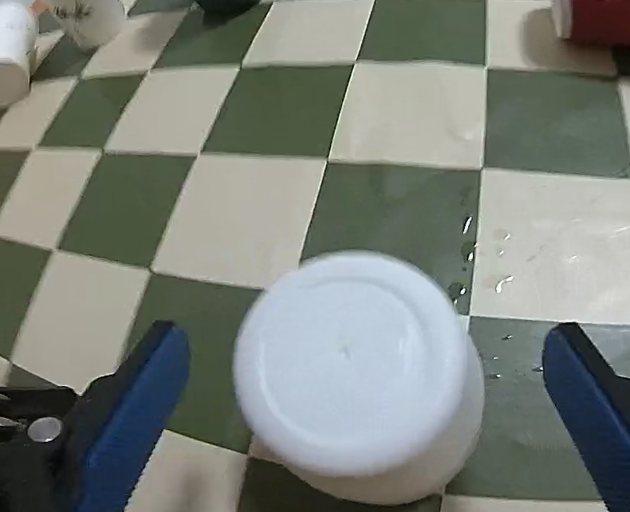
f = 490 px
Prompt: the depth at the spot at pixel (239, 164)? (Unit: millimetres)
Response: 293

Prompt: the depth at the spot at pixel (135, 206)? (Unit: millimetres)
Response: 301

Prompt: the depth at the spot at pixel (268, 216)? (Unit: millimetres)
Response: 273

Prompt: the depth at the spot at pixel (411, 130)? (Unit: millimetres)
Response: 274

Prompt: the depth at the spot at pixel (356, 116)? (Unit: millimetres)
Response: 286

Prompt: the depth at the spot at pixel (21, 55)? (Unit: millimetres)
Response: 375

